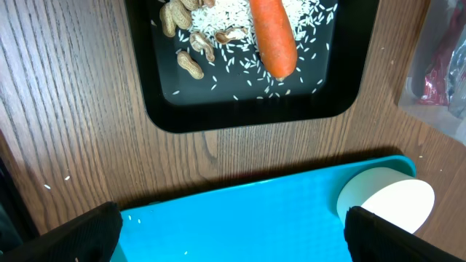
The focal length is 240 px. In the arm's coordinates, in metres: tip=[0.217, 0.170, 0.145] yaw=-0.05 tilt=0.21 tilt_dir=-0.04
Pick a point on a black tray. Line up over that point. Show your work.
Black tray: at (202, 109)
Going straight down, the gripper lands at: (200, 99)
Error right in the image ≈ 0.001 m
Error up in the image ≈ -0.009 m
Image right, in the arm's axes = (cos(yaw), sin(yaw)) = (cos(-0.05), sin(-0.05)) = (0.999, -0.050)
Image up, in the arm's axes = (-sin(yaw), cos(yaw)) = (0.050, 0.999)
Move = error right × image right + error up × image up = 0.001 × (0.999, -0.050) + (-0.009) × (0.050, 0.999) = (0.001, -0.009) m
Goal = tip + move = (0.217, 0.170) + (0.001, -0.009) = (0.218, 0.161) m
Length of the move = √(0.001² + (-0.009)²) = 0.009 m
Lined up before the move (within 0.02 m)? 0.009 < 0.02, so yes
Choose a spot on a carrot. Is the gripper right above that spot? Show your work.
Carrot: at (274, 32)
Going straight down, the gripper lands at: (200, 99)
Error right in the image ≈ 0.059 m
Error up in the image ≈ 0.062 m
Image right, in the arm's axes = (cos(yaw), sin(yaw)) = (cos(-0.05), sin(-0.05)) = (0.999, -0.050)
Image up, in the arm's axes = (-sin(yaw), cos(yaw)) = (0.050, 0.999)
Move = error right × image right + error up × image up = 0.059 × (0.999, -0.050) + 0.062 × (0.050, 0.999) = (0.062, 0.059) m
Goal = tip + move = (0.217, 0.170) + (0.062, 0.059) = (0.279, 0.229) m
Length of the move = √(0.062² + 0.059²) = 0.086 m
Lined up (within 0.02 m)? 0.086 ≥ 0.02, so no
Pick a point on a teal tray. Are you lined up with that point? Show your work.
Teal tray: at (267, 220)
Going straight down, the gripper lands at: (200, 99)
Error right in the image ≈ 0.082 m
Error up in the image ≈ -0.178 m
Image right, in the arm's axes = (cos(yaw), sin(yaw)) = (cos(-0.05), sin(-0.05)) = (0.999, -0.050)
Image up, in the arm's axes = (-sin(yaw), cos(yaw)) = (0.050, 0.999)
Move = error right × image right + error up × image up = 0.082 × (0.999, -0.050) + (-0.178) × (0.050, 0.999) = (0.073, -0.182) m
Goal = tip + move = (0.217, 0.170) + (0.073, -0.182) = (0.290, -0.012) m
Length of the move = √(0.073² + (-0.182)²) = 0.196 m
Lined up (within 0.02 m)? 0.196 ≥ 0.02, so no
